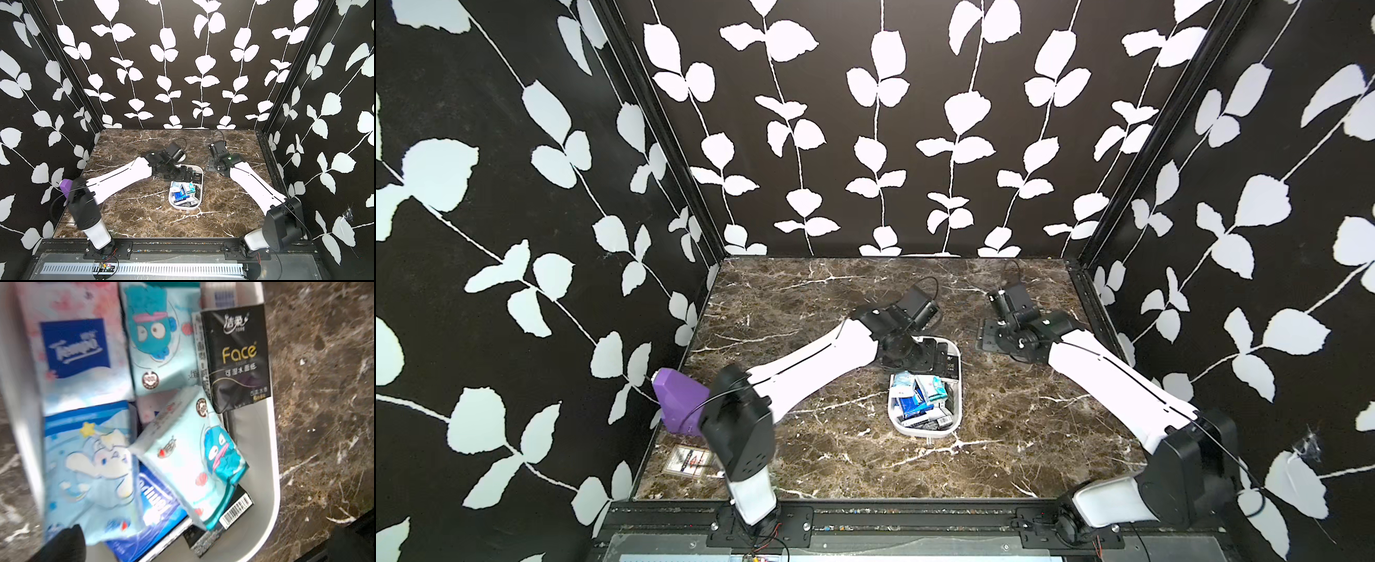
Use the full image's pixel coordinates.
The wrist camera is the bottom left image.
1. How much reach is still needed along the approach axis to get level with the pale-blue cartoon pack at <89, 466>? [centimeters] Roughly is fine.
Around 5 centimeters.
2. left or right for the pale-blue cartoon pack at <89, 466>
Left.
